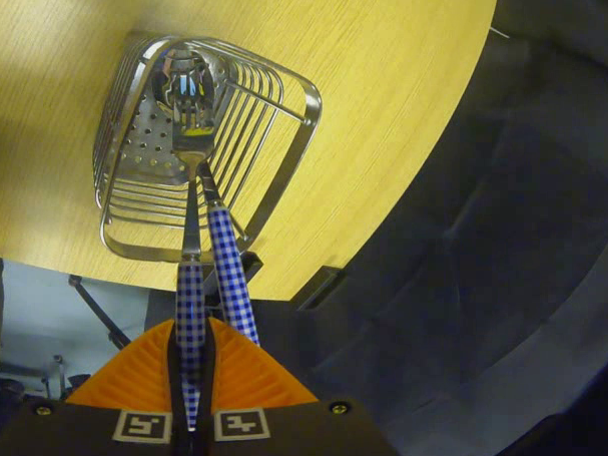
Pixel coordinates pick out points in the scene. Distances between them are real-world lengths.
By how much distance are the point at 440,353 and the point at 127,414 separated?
0.73m

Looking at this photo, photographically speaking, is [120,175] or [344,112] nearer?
[120,175]

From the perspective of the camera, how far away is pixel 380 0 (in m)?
0.22

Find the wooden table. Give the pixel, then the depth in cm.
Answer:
[27,22], 9.9 cm

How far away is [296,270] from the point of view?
375 mm

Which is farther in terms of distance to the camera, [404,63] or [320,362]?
[320,362]

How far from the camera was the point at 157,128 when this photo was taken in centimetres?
18.7

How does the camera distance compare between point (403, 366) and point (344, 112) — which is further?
point (403, 366)

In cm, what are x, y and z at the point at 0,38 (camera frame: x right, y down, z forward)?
(-16.2, -12.6, 9.4)

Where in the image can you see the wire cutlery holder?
(247, 122)

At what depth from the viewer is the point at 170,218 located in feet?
0.79

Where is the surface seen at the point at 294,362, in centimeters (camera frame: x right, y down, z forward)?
(0.2, 36.8, 73.7)

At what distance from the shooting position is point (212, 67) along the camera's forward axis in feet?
0.60

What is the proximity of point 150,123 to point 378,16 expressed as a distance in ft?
0.74

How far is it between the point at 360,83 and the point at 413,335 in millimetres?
633

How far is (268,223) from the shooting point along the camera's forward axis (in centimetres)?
30.4

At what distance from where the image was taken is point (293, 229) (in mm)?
329

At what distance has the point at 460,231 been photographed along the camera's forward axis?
66.3 cm

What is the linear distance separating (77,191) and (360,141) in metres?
0.25
